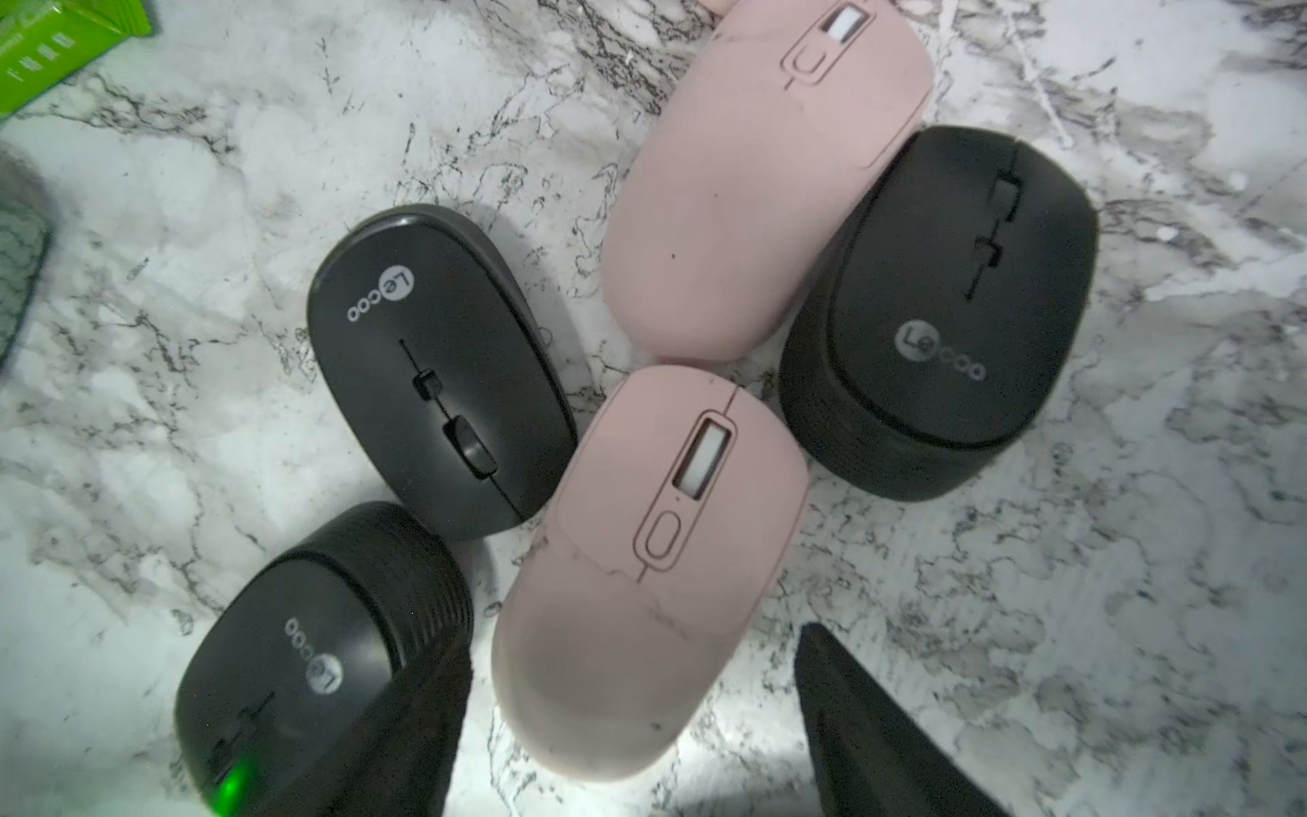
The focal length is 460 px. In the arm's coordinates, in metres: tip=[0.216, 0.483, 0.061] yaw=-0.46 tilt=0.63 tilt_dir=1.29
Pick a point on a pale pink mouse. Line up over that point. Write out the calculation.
Pale pink mouse: at (651, 566)
Spot straight below the gripper: (644, 652)
Offset right in the image: about 0.001 m
Offset up in the image: about 0.016 m
Image right, in the arm's axes = (cos(yaw), sin(yaw)) = (cos(-0.46), sin(-0.46)) = (0.896, -0.444)
Image up, in the arm's axes = (-sin(yaw), cos(yaw)) = (0.444, 0.896)
Move = offset right * image right + offset up * image up = 0.001 * (0.896, -0.444) + 0.016 * (0.444, 0.896) = (0.008, 0.014) m
Target = tip + move = (0.216, 0.483) + (0.008, 0.014) = (0.224, 0.497) m
Distance to move = sqrt(0.008^2 + 0.014^2) = 0.016 m
Already lined up (within 0.02 m)? 0.016 < 0.02, so yes
